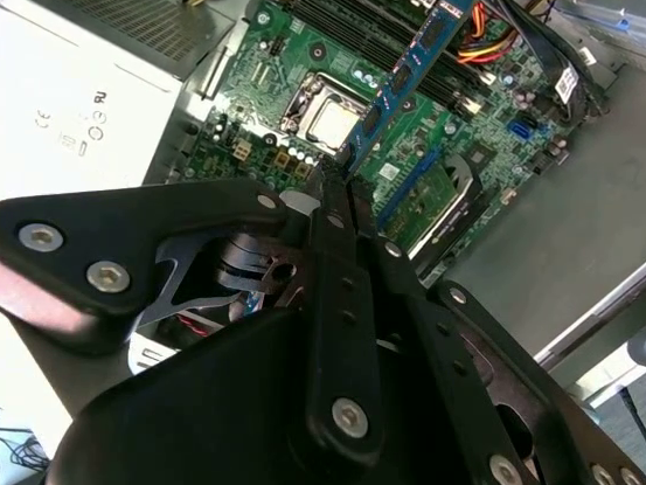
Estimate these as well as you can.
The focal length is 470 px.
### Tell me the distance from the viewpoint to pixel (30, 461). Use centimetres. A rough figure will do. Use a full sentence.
The distance between the lens and pixel (30, 461) is 194 centimetres.

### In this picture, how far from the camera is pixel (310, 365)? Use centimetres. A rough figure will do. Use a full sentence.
The distance from the camera to pixel (310, 365) is 7 centimetres.

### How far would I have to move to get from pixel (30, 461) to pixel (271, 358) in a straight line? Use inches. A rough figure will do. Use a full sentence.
The distance of pixel (30, 461) from pixel (271, 358) is about 95 inches.

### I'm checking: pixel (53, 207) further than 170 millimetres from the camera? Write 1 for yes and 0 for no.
0

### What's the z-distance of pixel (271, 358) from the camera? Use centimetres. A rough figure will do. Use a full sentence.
Seen from the camera, pixel (271, 358) lies at a depth of 8 centimetres.

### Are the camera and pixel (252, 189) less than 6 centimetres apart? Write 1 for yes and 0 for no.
0

